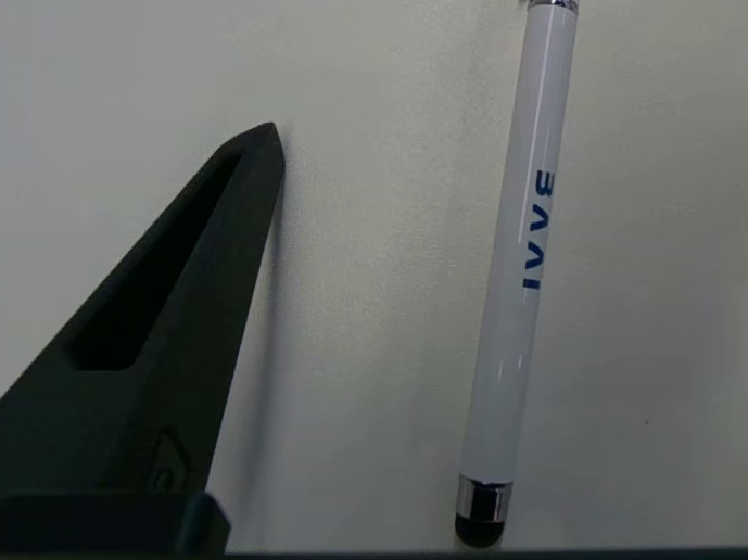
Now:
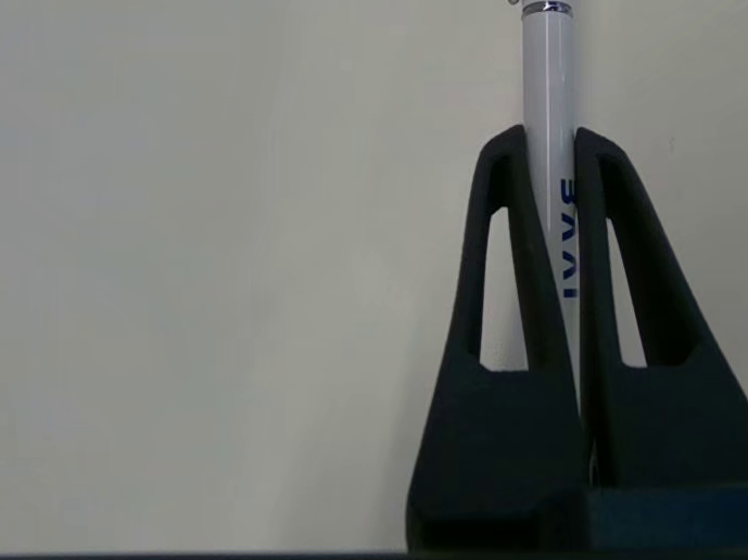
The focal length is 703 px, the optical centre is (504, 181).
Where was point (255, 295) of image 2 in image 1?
hidden
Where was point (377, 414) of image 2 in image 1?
[337, 448]
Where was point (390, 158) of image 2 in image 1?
[350, 74]
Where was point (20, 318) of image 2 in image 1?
out of view
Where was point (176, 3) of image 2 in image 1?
out of view
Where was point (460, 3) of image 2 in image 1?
out of view
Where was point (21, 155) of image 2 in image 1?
out of view
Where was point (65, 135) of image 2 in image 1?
out of view
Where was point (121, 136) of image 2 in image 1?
out of view
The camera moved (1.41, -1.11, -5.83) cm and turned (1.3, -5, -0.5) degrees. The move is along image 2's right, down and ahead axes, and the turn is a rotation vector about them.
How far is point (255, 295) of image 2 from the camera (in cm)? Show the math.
In image 1: hidden, so can't triangulate
Depth ≈ 18.8 cm
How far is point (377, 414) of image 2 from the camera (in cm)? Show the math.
In image 1: (337, 448)
Lens distortion: small
With the camera's turn undone = (337, 448) rotated by (-1.3, 5, 0.5) degrees = (397, 461)
Parallax in y = 461 - 414 = 47 px
Pixels from centre = 461 - 181 = 280 px
Depth = (focal length · move down - pixels from centre · move ahead) / parallax = (703 · (-1.11) - 280 · (-5.83)) / 47 = (-780.33 - (-1632.4)) / 47 = 852.07 / 47 = 18.1 cm
